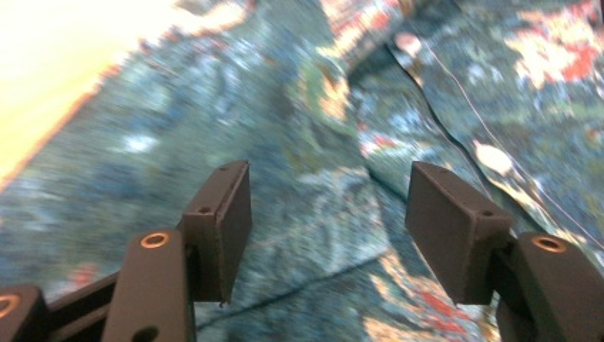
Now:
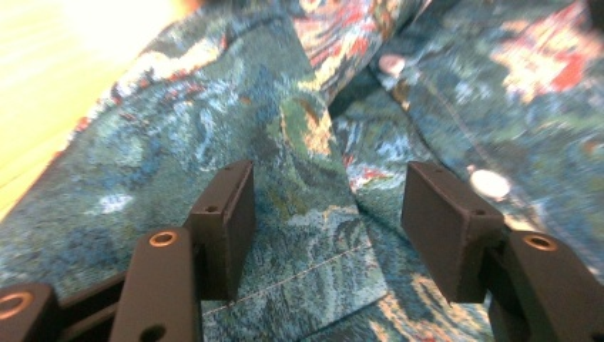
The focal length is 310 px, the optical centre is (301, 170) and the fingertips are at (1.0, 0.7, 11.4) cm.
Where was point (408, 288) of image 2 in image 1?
[408, 247]
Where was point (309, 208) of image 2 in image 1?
[321, 168]
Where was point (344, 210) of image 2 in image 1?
[354, 172]
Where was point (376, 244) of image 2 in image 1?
[383, 206]
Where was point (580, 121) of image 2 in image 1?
[586, 110]
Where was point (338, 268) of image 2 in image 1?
[344, 225]
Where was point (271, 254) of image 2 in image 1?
[280, 207]
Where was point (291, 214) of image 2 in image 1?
[303, 172]
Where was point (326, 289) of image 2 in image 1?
[332, 243]
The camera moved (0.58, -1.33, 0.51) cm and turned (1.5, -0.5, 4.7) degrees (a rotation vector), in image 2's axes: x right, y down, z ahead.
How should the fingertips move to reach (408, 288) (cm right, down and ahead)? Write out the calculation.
Match in image 1: (408, 247)
Lens distortion: small
Corrected for the turn = (408, 247) rotated by (-1.5, 0.5, -4.7) degrees = (418, 247)
Disparity in y = 247 - 288 = -41 px
Pixels from centre = 247 - 170 = 77 px
Depth = (focal length * move down - pixels from centre * move ahead) / disparity = (310 * (-1.33) - 77 * 0.51) / (-41) = (-412.3 - 39.27) / (-41) = -451.57 / (-41) = 11.0 cm
Right of the camera = (x - centre x) * depth / focal length = (408 - 301) * 11.0 / 310 = 3.8 cm
Down from the camera = (y - centre y) * depth / focal length = (288 - 170) * 11.0 / 310 = 4.2 cm
From the fingertips = (right, down, depth) - fingertips = (3.8, 4.2, 11.0) - (1.0, 0.7, 11.4) = (2.8, 3.5, -0.4) cm
If I closed now, would that point be between the fingertips? no
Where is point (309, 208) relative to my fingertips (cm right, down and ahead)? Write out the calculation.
Match in image 1: (321, 168)
Lens distortion: small
Corrected for the turn = (321, 168) rotated by (-1.5, 0.5, -4.7) degrees = (324, 174)
Disparity in y = 174 - 208 = -34 px
Pixels from centre = 174 - 170 = 4 px
Depth = (focal length * move down - pixels from centre * move ahead) / disparity = (310 * (-1.33) - 4 * 0.51) / (-34) = (-412.3 - 2.04) / (-34) = -414.34 / (-34) = 12.2 cm
Right of the camera = (x - centre x) * depth / focal length = (309 - 301) * 12.2 / 310 = 0.3 cm
Down from the camera = (y - centre y) * depth / focal length = (208 - 170) * 12.2 / 310 = 1.5 cm
From the fingertips = (right, down, depth) - fingertips = (0.3, 1.5, 12.2) - (1.0, 0.7, 11.4) = (-0.7, 0.8, 0.8) cm
If I closed now, would that point be between the fingertips? maybe
